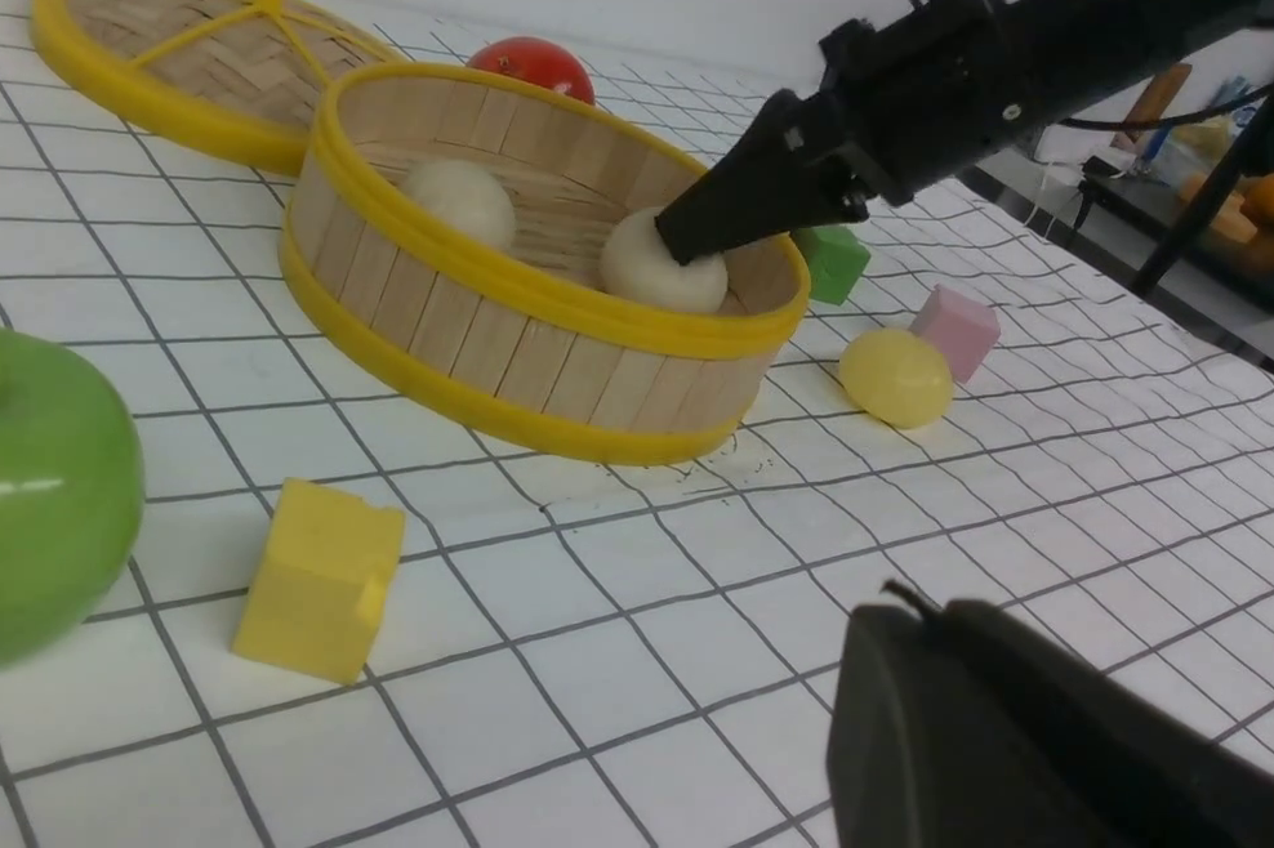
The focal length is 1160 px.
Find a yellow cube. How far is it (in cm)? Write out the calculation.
Position in the image: (310, 624)
Edges: (294, 671), (351, 495)
Apparent span = sqrt((351 - 294)^2 + (671 - 495)^2) = 185 px
Actual span ≈ 4.8 cm
Depth = focal length * actual span / apparent span = 1160 * 4.8 / 185 = 30.1 cm
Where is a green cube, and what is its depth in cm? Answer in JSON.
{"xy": [837, 257], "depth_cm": 63.8}
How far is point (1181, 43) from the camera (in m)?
0.370
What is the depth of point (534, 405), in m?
0.415
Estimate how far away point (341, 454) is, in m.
0.389
